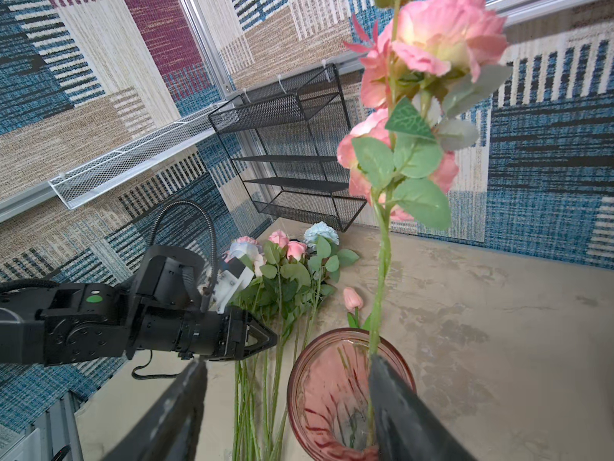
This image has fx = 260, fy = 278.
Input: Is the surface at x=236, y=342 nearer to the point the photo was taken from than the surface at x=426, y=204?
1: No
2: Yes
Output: 1
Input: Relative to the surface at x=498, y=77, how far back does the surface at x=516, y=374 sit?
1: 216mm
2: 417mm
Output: 1
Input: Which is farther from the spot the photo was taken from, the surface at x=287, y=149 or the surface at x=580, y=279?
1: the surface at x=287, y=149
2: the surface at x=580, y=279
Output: 1
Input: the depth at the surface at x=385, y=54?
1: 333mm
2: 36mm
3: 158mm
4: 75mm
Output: 3
